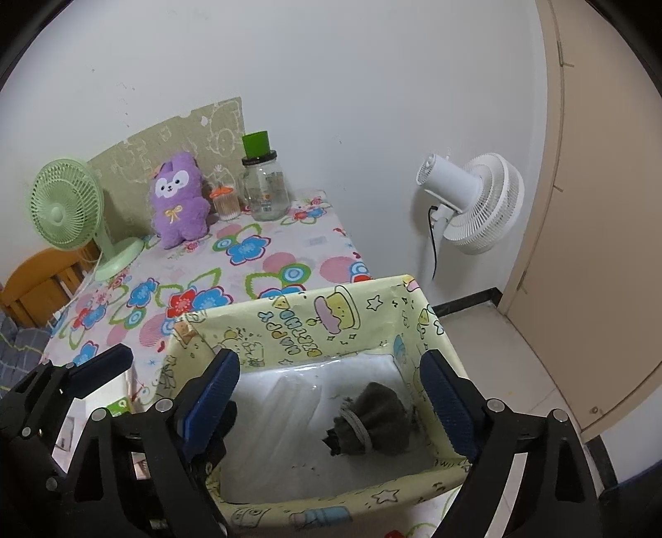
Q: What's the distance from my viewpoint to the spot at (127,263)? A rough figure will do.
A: 47 cm.
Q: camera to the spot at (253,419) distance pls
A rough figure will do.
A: 20 cm.
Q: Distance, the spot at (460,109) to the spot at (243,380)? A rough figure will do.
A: 83 cm.
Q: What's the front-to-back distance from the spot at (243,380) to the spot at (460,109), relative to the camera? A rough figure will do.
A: 32 cm.
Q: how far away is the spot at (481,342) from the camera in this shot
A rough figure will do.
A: 104 cm.
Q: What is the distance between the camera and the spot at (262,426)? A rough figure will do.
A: 20 cm.
